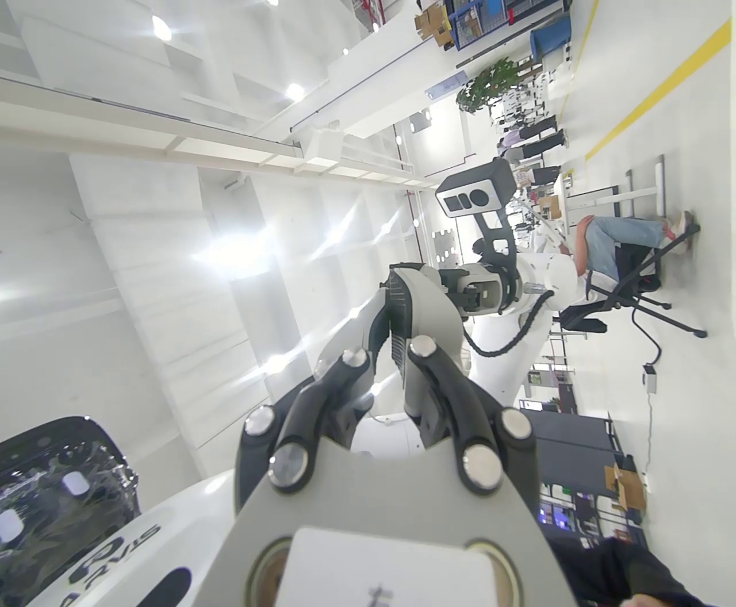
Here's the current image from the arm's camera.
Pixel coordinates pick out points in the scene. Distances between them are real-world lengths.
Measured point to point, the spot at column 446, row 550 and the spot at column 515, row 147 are 6879 millimeters apart.
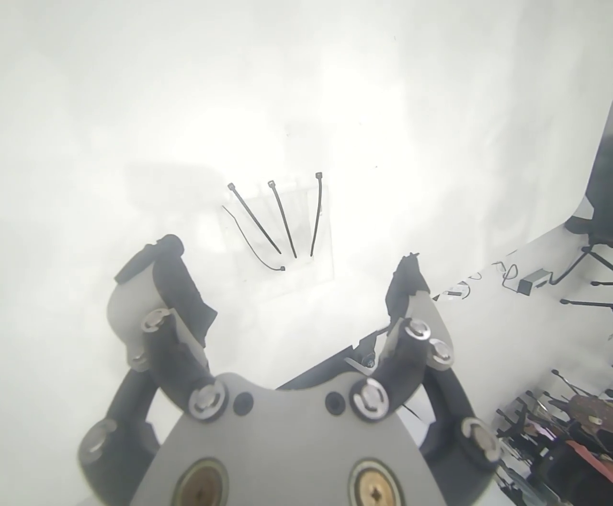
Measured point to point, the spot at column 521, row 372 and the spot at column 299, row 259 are 3448 millimeters apart.
